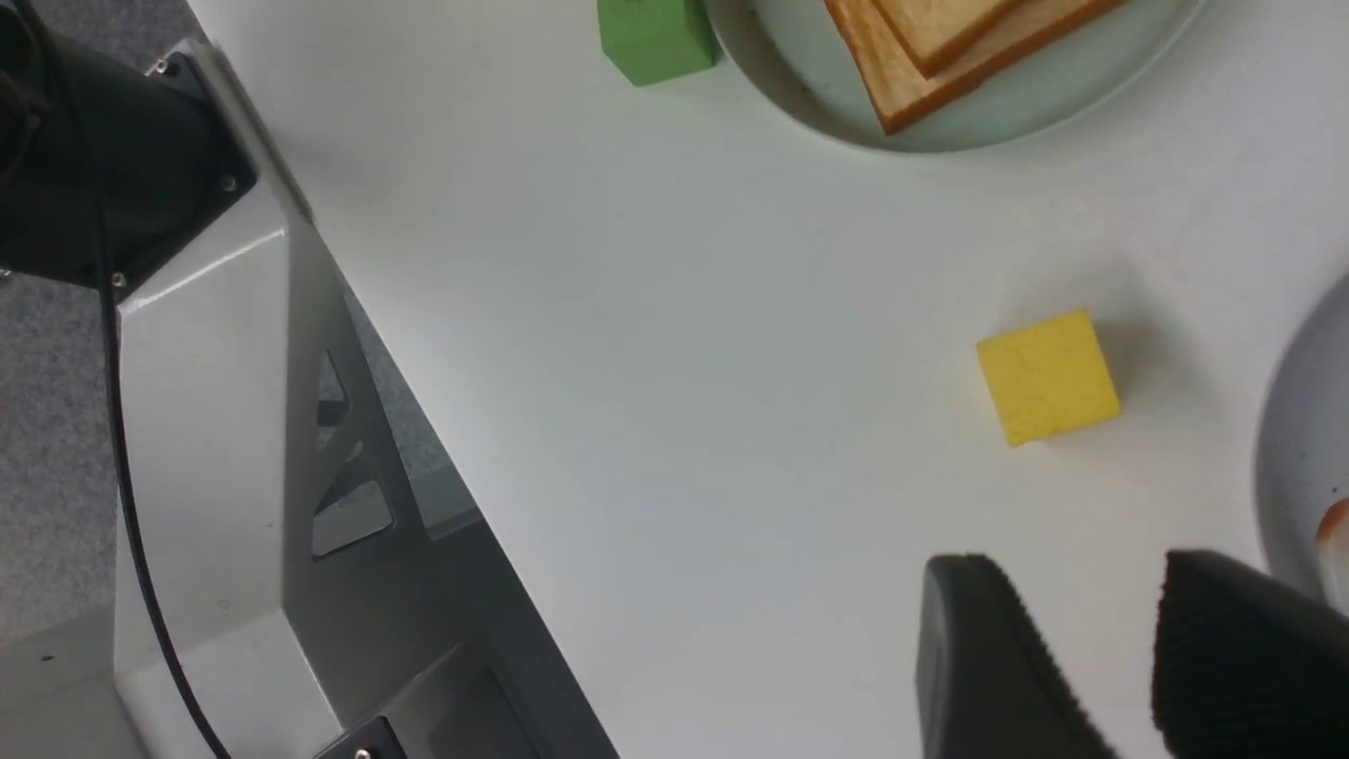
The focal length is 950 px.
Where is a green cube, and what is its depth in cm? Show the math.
Pixel: (658, 40)
Edge pixels: (602, 43), (716, 43)
Size in pixels = 716 - 602 = 114 px
True size ≈ 4.5 cm
Depth = focal length · true size / size in pixels = 950 · 4.5 / 114 = 37.5 cm
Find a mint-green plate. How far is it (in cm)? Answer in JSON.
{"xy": [784, 45], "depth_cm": 36.8}
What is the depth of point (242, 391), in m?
0.475
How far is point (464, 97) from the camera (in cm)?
41.7
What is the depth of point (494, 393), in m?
0.399
